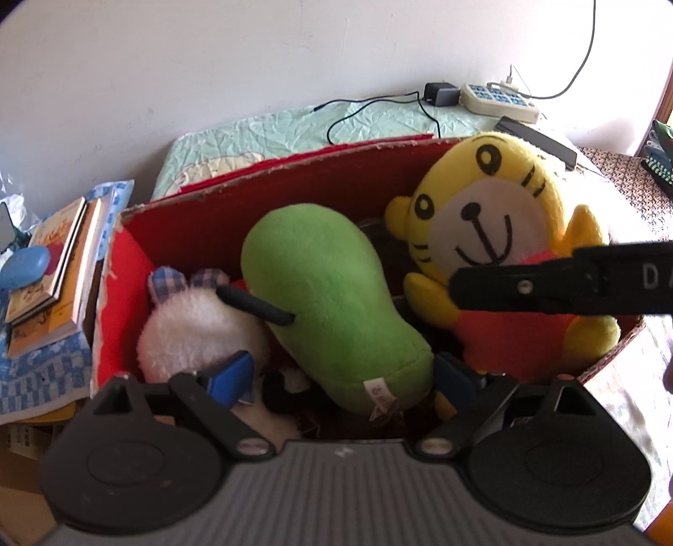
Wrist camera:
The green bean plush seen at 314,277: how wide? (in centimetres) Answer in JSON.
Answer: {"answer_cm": 6.6}
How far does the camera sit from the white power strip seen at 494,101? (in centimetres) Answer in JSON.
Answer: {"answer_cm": 48.6}
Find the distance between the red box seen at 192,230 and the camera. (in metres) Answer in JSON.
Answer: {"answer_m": 0.204}
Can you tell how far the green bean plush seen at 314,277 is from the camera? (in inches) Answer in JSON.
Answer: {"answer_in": 5.8}
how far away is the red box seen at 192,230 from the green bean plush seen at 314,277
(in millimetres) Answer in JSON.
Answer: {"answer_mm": 115}
